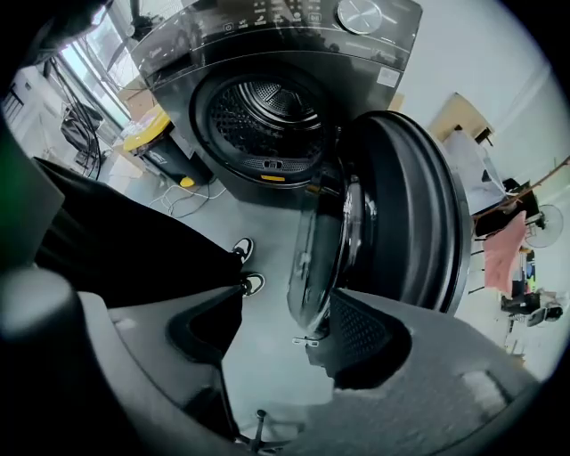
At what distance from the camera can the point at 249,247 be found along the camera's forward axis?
2.381ft

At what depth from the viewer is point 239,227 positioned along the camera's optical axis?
2.511ft

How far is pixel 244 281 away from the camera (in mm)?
682

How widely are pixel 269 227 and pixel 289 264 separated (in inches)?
9.28

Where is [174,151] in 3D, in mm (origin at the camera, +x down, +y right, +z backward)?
(-361, -573, -530)

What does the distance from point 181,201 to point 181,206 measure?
0.120 feet

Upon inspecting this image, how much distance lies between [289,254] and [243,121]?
2.098 feet

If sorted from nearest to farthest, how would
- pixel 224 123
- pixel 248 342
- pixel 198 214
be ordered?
pixel 224 123 → pixel 248 342 → pixel 198 214

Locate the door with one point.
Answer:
(402, 214)

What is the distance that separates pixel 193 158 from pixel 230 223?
0.449m

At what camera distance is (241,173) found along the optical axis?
53.2 centimetres

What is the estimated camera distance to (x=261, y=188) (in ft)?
1.971

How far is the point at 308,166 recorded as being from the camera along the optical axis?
0.463 m

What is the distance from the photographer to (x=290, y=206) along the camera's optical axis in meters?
0.719

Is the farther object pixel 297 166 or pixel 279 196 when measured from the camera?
pixel 279 196

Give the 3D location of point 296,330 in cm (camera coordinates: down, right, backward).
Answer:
(57.2, 5.4, -59.9)

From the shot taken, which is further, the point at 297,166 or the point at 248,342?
the point at 248,342

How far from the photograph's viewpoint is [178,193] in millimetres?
851
